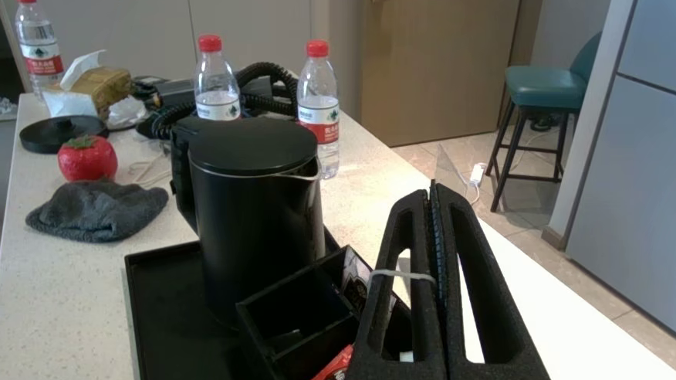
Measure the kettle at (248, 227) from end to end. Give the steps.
Physical span ≈ 17.1 cm
Edges: (242, 119), (253, 293)
Span in pixels = √((253 − 242)² + (293 − 119)²) = 174 px
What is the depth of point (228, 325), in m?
0.51
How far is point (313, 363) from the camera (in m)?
0.42
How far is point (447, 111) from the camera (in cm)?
298.5
